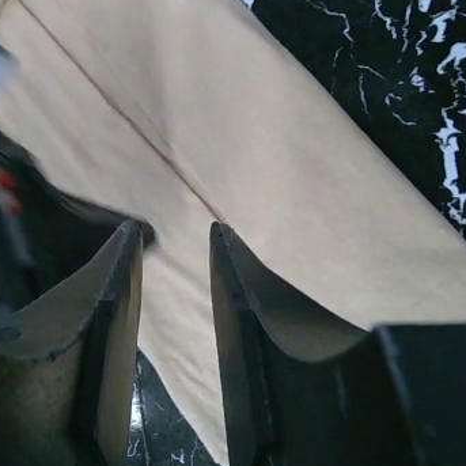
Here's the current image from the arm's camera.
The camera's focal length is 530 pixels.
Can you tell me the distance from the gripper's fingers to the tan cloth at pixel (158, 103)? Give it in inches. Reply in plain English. The gap is 9.7in.
